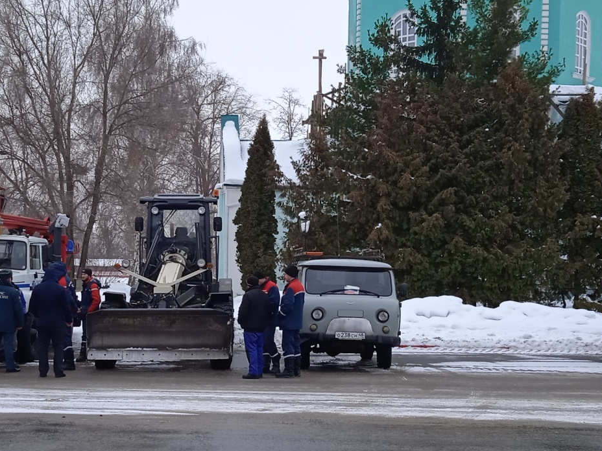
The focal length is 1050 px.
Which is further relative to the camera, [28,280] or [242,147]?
[242,147]

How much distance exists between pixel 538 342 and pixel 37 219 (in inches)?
500

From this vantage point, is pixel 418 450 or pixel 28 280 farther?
pixel 28 280

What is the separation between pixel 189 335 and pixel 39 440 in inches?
293

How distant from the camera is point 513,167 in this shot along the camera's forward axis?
28449 millimetres

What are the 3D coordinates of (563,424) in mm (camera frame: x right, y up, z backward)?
(2773, -2118, -11209)

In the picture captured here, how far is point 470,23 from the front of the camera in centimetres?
3842

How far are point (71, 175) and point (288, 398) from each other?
99.9ft

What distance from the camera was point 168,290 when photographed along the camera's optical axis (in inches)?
747

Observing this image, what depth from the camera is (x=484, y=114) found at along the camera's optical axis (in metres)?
29.1

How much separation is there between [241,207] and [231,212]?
1.69 m

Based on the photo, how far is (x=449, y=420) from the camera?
11312mm

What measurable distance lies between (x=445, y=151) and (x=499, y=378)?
43.3 ft

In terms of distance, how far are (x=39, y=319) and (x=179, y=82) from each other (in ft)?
93.3

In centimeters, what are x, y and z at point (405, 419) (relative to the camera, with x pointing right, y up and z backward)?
(113, -211, -1135)

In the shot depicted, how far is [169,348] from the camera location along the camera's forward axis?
55.1 ft

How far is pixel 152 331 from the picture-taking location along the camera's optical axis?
16852 millimetres

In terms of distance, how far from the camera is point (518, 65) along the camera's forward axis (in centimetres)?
2957

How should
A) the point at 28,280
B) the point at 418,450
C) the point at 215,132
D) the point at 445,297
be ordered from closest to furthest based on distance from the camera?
the point at 418,450 < the point at 28,280 < the point at 445,297 < the point at 215,132

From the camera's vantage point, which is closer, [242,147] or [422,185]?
[422,185]

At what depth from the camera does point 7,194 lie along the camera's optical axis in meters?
42.1

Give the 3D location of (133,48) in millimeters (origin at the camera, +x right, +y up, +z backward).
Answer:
(-6682, 7039, -41994)

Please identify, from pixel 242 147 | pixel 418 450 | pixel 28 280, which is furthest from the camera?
pixel 242 147
